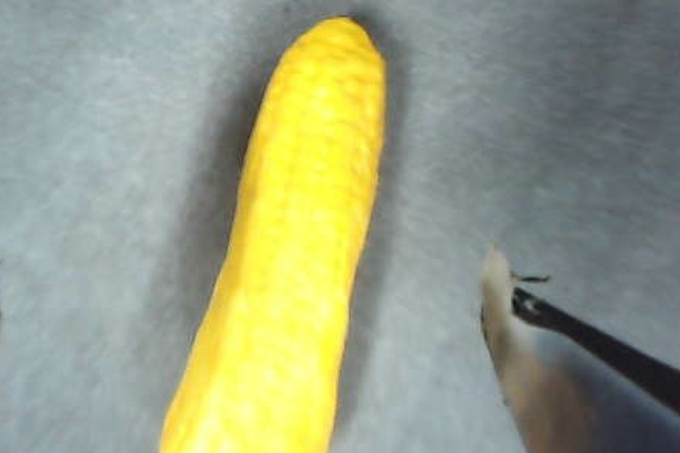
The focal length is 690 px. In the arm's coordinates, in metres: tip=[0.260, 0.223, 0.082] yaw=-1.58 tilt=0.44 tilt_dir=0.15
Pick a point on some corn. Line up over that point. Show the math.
Corn: at (297, 282)
Spot straight below the gripper: (256, 274)
Error right in the image ≈ 0.010 m
Error up in the image ≈ -0.002 m
Image right, in the arm's axes = (cos(yaw), sin(yaw)) = (cos(-1.58), sin(-1.58)) = (-0.009, -1.000)
Image up, in the arm's axes = (-sin(yaw), cos(yaw)) = (1.000, -0.009)
Move = error right × image right + error up × image up = 0.010 × (-0.009, -1.000) + (-0.002) × (1.000, -0.009) = (-0.002, -0.010) m
New position = tip + move = (0.260, 0.223) + (-0.002, -0.010) = (0.258, 0.213) m
Distance to move = √((-0.002)² + (-0.010)²) = 0.010 m
Lined up to begin with (within 0.02 m)? 0.010 < 0.02, so yes
